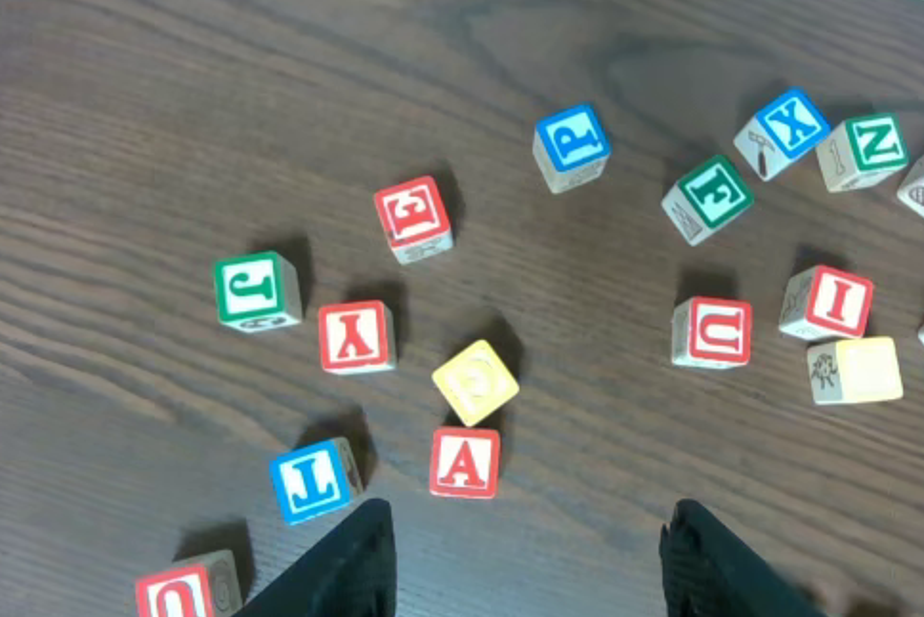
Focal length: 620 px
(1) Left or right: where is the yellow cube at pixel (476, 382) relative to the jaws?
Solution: left
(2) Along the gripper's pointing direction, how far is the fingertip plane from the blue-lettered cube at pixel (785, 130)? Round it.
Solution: 25 cm
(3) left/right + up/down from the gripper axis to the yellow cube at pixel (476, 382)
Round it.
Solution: left by 2 cm; down by 8 cm
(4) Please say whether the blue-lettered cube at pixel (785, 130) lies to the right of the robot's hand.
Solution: yes
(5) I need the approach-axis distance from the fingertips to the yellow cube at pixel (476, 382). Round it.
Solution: 17 cm
